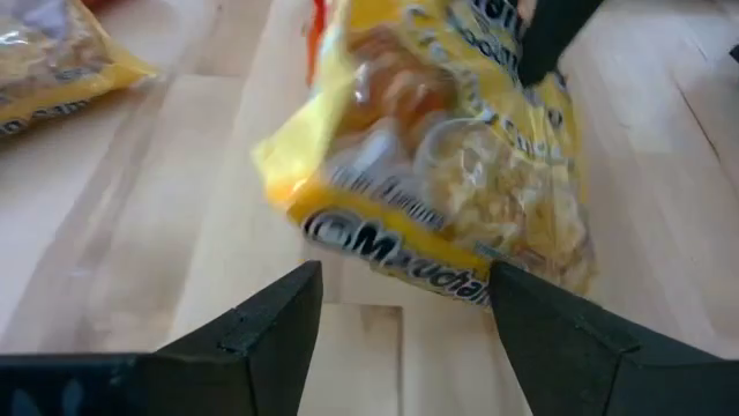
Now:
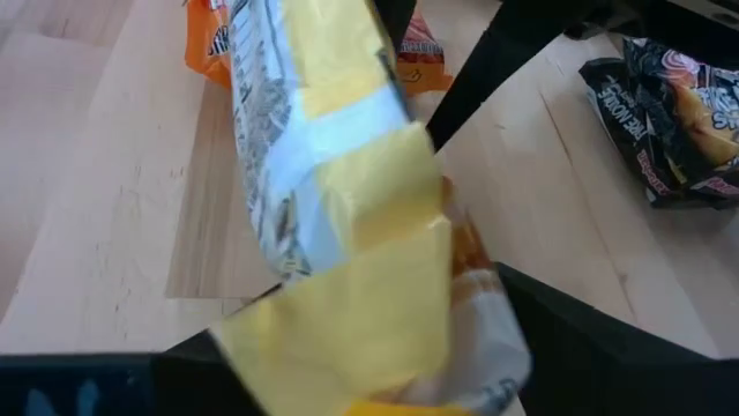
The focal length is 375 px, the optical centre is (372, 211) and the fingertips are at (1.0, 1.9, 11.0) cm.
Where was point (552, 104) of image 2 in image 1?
[690, 91]
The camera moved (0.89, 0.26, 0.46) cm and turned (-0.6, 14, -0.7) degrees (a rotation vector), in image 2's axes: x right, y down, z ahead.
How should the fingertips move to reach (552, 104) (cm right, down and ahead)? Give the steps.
In image 1: (690, 91)
Lens distortion: small
With the camera's turn undone = (690, 91) rotated by (0.6, -14, 0.7) degrees = (559, 108)
Disparity in x = 559 - 552 = 7 px, too small to triangulate
Estimated depth ≈ 27.2 cm
Right of the camera = (x - centre x) · depth / focal length = (552 - 372) · 27.2 / 375 = 13.1 cm
Down from the camera = (y - centre y) · depth / focal length = (104 - 211) · 27.2 / 375 = -7.8 cm
Offset = (right, down, depth) - fingertips = (13.1, -7.8, 27.2) - (1.0, 1.9, 11.0) = (12.1, -9.7, 16.2) cm
Is that point where the fingertips would close? no
